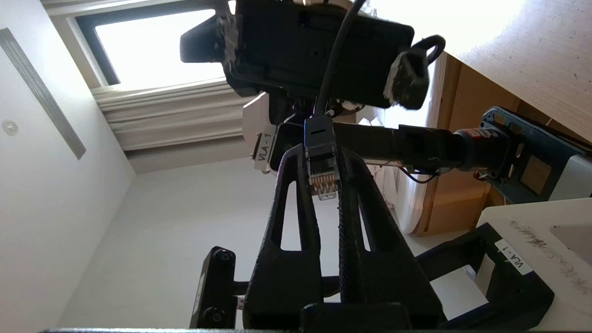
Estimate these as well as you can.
Input: Do you think the spot at 583,10 or the spot at 301,63 is closer to the camera?
A: the spot at 301,63
B: the spot at 583,10
Output: A
Input: Does the spot at 167,107 or the spot at 374,65 sit farther from the camera?
A: the spot at 167,107
B: the spot at 374,65
Output: A
Input: How far is the spot at 487,227 from me, looking through this camera?
A: 32 centimetres
B: 18 centimetres
Output: A
Input: distance from the spot at 167,107 to the spot at 495,17?
A: 282 centimetres
B: 439 centimetres
Output: A
Input: Check which of the spot at 495,17 and the spot at 360,75 is farther from the camera.
A: the spot at 495,17
B: the spot at 360,75
Output: A
Input: Please compute the straight-line distance between the spot at 301,63 and the spot at 374,65.
A: 5 centimetres
B: 3 centimetres
Output: A
